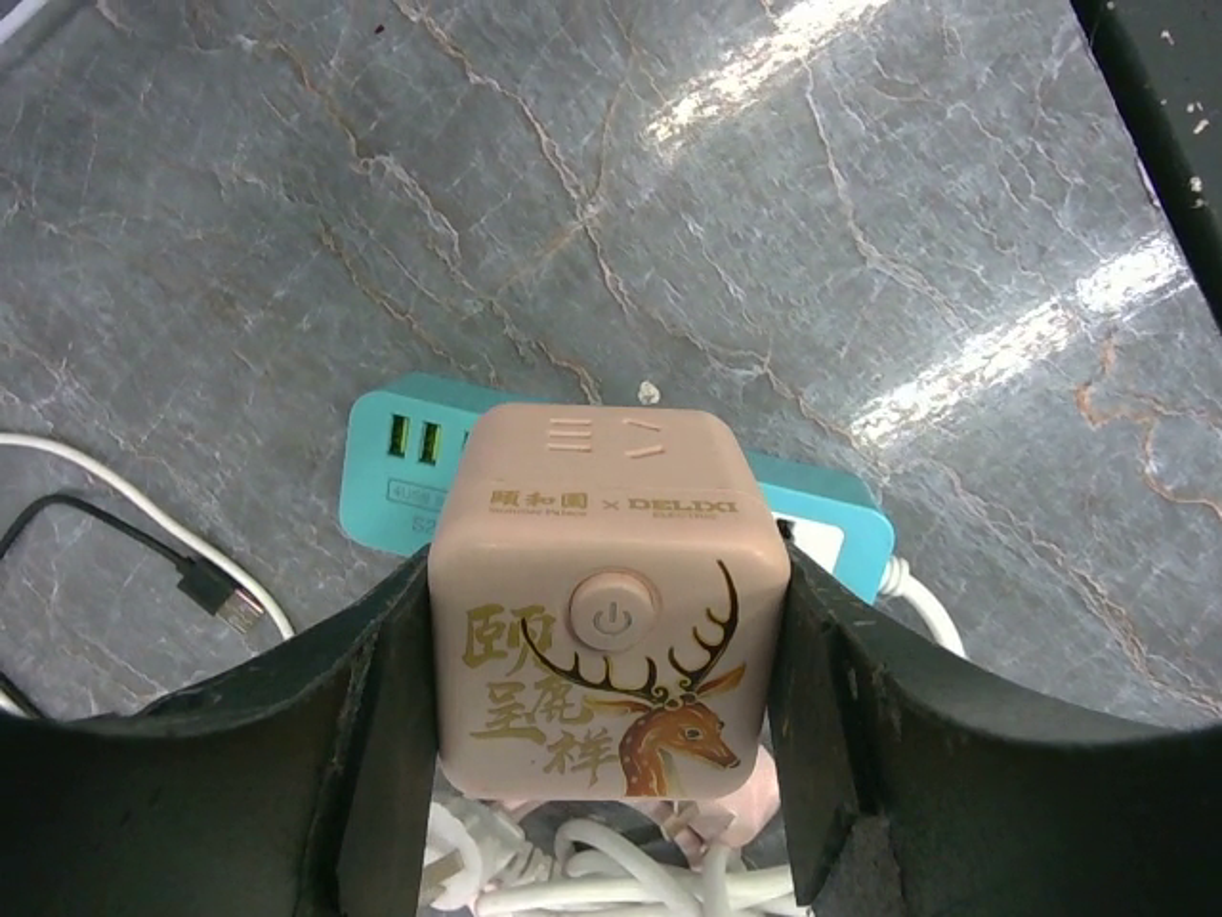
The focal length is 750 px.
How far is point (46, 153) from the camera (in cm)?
23.3
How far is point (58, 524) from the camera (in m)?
0.269
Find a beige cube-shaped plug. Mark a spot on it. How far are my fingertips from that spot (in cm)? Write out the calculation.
Where the fingertips would meet: pixel (613, 555), depth ≈ 14.9 cm
Beige cube-shaped plug: pixel (608, 562), depth ≈ 11.0 cm
Ahead = object depth − fingertip depth = 11.0 − 14.9 = -3.9 cm
Right of the fingertips ≈ 0.0 cm
Down from the fingertips ≈ -0.4 cm
Straight-line distance = √(ahead² + right² + down²) = √((-3.9)² + 0.0² + (-0.4)²) = 3.9 cm
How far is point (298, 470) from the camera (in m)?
0.254
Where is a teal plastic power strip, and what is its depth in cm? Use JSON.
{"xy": [409, 428], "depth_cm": 21.4}
